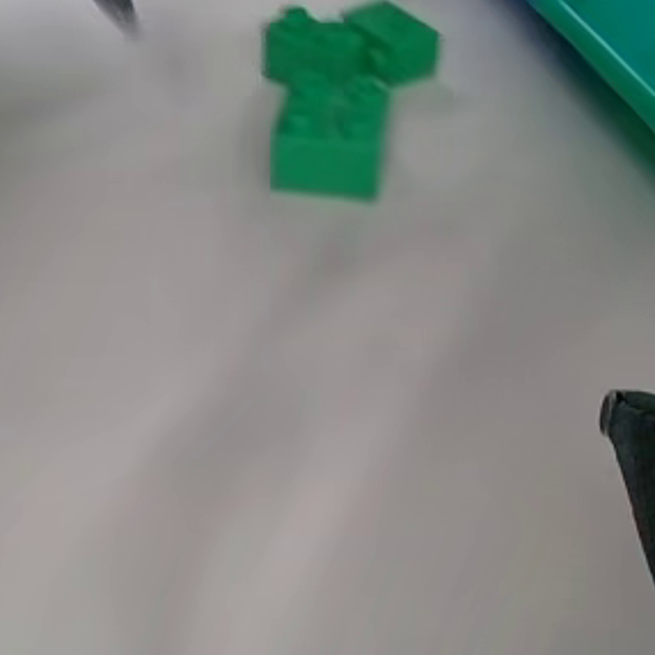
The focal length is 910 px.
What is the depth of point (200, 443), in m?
0.202
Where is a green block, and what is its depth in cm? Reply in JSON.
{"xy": [333, 122], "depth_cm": 25.5}
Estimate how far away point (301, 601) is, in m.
0.174
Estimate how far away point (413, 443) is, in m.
0.200
